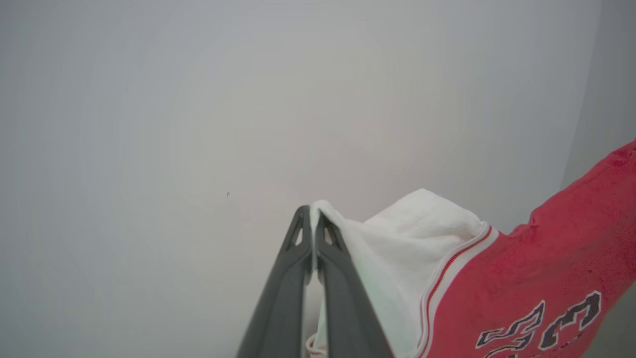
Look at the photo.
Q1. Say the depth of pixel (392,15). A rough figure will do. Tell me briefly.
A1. Roughly 336 mm from the viewpoint.

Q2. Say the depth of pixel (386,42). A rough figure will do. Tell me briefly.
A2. Roughly 363 mm from the viewpoint.

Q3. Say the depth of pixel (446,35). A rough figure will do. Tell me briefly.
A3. Roughly 350 mm from the viewpoint.

